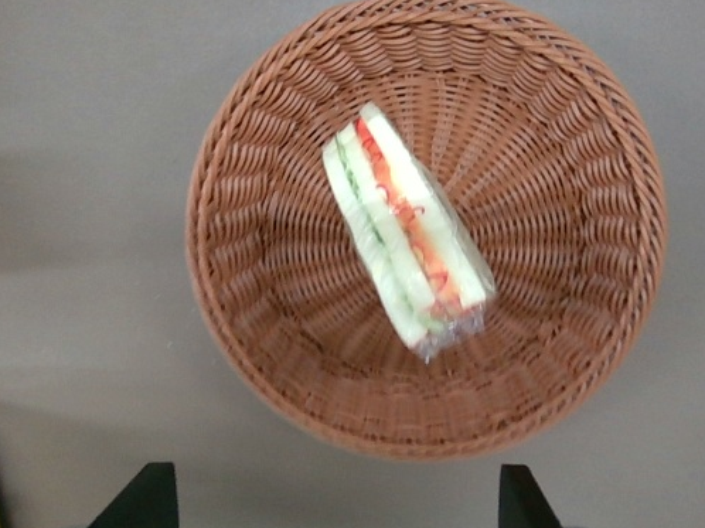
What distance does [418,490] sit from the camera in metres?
0.44

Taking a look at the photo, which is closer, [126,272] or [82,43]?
[82,43]

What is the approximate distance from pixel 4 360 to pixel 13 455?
3.49 inches

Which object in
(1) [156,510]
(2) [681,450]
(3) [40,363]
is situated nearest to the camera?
(1) [156,510]

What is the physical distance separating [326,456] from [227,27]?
0.33m

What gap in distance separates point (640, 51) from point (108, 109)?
0.35m

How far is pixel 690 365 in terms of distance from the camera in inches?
15.40

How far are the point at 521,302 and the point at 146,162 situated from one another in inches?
11.07

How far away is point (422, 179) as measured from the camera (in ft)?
0.99

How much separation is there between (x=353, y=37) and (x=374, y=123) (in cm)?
4.8

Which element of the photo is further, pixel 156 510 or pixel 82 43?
pixel 82 43

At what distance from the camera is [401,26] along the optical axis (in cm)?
31.0

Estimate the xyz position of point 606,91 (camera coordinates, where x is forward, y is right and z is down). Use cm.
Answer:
(30.0, 14.1, -9.5)

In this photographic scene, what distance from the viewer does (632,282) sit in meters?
0.32

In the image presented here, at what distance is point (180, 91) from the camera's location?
1.260ft

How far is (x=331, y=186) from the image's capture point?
1.101ft

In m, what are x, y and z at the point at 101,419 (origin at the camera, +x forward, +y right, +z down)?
(0.455, -0.206, 0.129)

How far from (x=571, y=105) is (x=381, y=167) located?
11.8 centimetres

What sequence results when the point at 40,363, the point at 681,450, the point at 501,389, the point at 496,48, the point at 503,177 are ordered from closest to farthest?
the point at 496,48, the point at 503,177, the point at 501,389, the point at 681,450, the point at 40,363

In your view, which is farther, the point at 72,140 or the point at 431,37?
the point at 72,140

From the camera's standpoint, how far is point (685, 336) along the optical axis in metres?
0.39

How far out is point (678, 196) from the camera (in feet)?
1.19

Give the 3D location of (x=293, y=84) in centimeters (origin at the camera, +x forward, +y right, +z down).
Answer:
(33.6, -3.4, -10.7)
